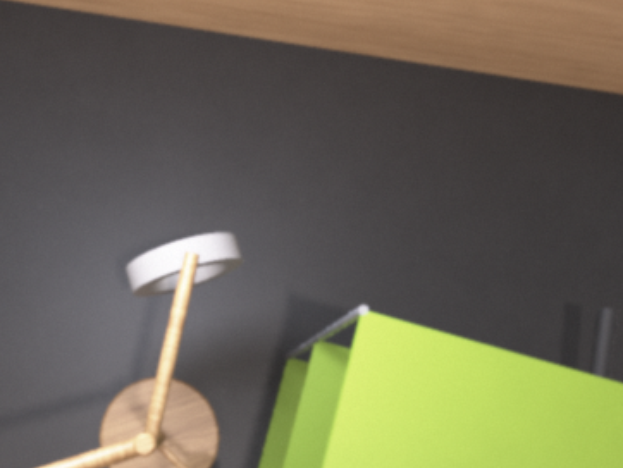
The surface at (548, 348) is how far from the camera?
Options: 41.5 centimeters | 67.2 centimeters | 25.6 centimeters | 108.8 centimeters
108.8 centimeters
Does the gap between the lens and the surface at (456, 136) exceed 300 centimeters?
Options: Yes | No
No
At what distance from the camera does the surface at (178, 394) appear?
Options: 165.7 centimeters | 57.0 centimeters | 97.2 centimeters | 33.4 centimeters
97.2 centimeters
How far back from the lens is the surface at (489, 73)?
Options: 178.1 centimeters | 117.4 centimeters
117.4 centimeters
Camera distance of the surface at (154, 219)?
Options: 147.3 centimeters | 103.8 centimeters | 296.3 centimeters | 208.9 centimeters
103.8 centimeters
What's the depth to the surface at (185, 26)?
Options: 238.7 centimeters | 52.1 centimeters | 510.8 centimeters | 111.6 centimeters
111.6 centimeters
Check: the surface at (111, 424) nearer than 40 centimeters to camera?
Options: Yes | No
No
